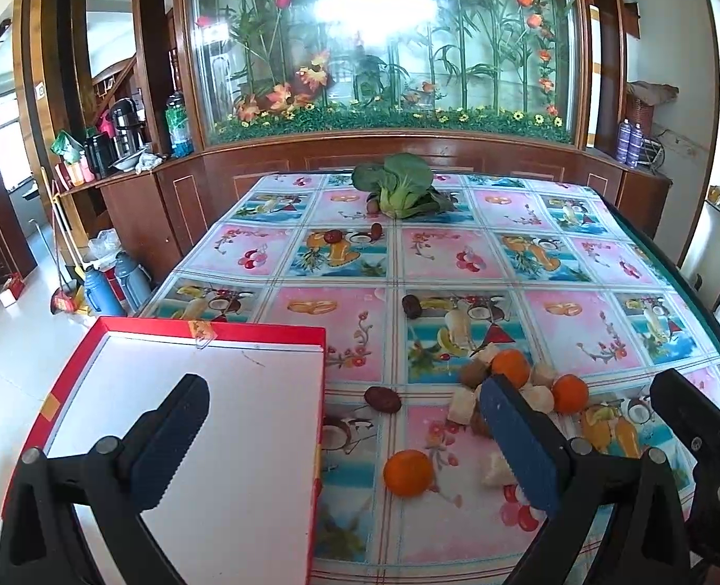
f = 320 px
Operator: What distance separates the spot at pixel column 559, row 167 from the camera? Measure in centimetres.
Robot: ~118.7 centimetres
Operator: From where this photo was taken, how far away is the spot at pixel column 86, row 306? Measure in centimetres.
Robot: ~148.6 centimetres
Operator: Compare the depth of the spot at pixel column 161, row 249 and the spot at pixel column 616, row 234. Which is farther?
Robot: the spot at pixel column 161, row 249
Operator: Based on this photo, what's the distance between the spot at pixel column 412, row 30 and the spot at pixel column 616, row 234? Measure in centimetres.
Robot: ~113.0 centimetres
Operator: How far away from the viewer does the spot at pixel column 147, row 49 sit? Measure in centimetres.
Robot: ~92.1 centimetres
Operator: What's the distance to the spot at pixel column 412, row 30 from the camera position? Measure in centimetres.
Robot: ~98.6 centimetres
